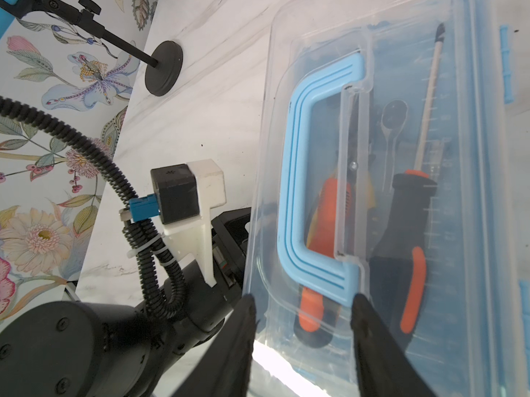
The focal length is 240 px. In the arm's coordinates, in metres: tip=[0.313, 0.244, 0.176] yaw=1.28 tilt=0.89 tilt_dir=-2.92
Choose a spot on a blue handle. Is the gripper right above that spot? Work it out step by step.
Blue handle: pixel (330, 277)
Where the gripper would land: (337, 292)
Offset right in the image ≈ -0.004 m
Offset up in the image ≈ 0.007 m
Image right, in the arm's axes = (cos(yaw), sin(yaw)) = (cos(1.28), sin(1.28)) = (0.287, 0.958)
Image up, in the arm's axes = (-sin(yaw), cos(yaw)) = (-0.958, 0.287)
Move = offset right × image right + offset up × image up = -0.004 × (0.287, 0.958) + 0.007 × (-0.958, 0.287) = (-0.008, -0.002) m
Target = tip + move = (0.313, 0.244) + (-0.008, -0.002) = (0.305, 0.242) m
Length of the move = √((-0.008)² + (-0.002)²) = 0.008 m
Lined up (within 0.02 m)? 0.008 < 0.02, so yes
